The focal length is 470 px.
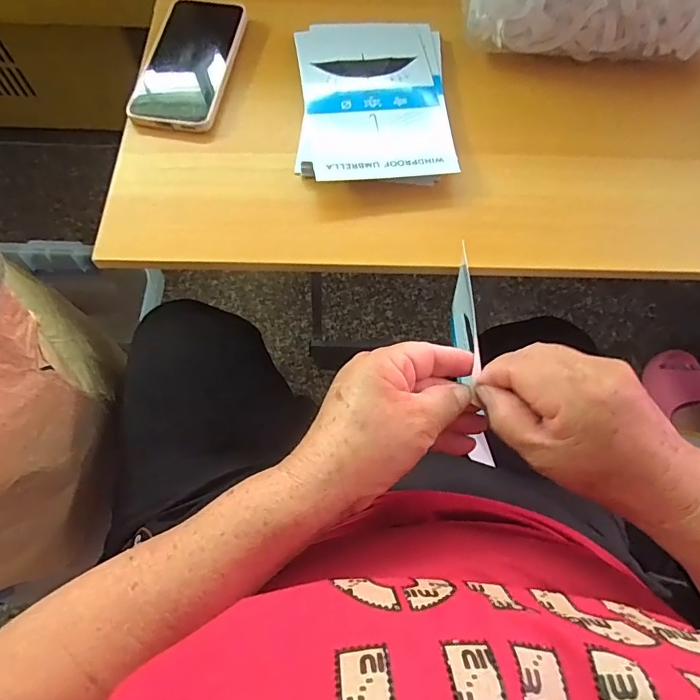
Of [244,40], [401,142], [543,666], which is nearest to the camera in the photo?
[543,666]

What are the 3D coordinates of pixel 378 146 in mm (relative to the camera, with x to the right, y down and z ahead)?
(24, -172, 398)

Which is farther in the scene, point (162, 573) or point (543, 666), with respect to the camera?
point (162, 573)

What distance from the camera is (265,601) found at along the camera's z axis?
168 mm

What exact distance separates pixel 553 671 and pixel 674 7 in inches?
20.76

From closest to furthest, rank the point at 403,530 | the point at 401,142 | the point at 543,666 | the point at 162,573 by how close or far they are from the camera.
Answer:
1. the point at 543,666
2. the point at 162,573
3. the point at 403,530
4. the point at 401,142

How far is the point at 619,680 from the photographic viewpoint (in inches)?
5.69

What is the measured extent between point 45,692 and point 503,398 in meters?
0.236

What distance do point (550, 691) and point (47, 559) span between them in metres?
0.506

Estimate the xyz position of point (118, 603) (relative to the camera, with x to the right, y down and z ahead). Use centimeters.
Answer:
(-9.8, 10.7, 20.0)

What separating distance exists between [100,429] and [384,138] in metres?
0.383

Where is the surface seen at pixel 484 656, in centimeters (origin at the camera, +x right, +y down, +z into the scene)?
(4.2, 9.6, 14.7)

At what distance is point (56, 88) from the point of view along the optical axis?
103.5 centimetres

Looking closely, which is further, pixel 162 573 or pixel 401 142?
pixel 401 142

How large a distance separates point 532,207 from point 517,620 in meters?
0.340

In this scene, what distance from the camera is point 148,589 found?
20.4cm

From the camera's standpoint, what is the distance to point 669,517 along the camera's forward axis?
222 mm

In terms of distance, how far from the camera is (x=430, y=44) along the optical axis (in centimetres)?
45.6

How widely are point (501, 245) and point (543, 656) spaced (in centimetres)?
30.5

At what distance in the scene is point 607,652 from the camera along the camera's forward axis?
0.500ft

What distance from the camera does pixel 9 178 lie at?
1104mm

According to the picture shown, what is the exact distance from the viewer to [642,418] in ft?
0.711

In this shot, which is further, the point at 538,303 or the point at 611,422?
the point at 538,303
